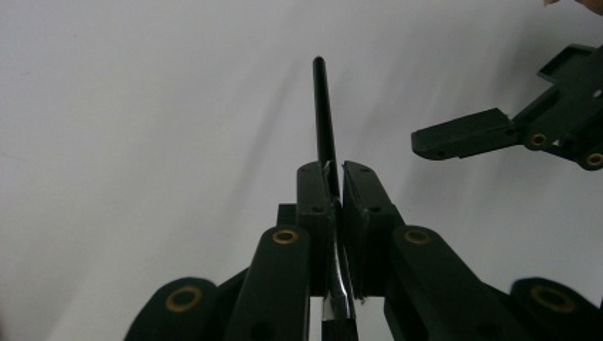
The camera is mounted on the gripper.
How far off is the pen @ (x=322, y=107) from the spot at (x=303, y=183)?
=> 52 mm
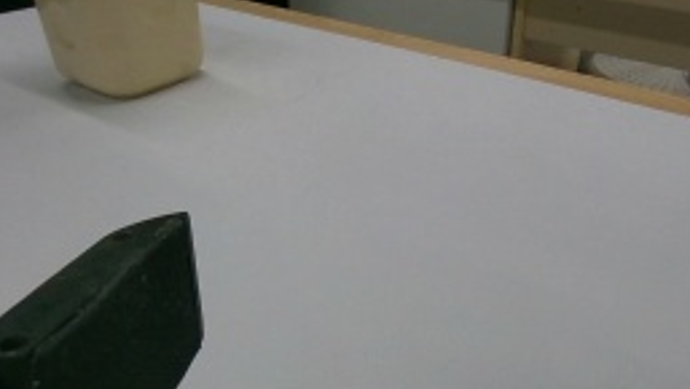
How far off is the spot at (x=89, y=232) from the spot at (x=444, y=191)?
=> 167 mm
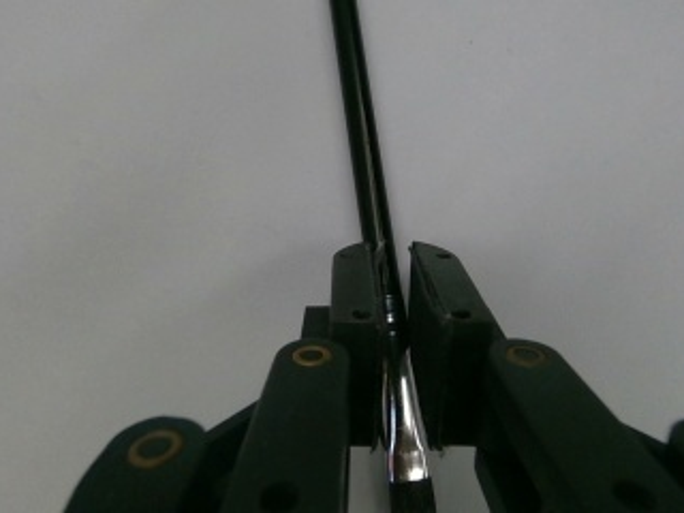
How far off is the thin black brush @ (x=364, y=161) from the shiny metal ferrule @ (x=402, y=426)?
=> 63 mm
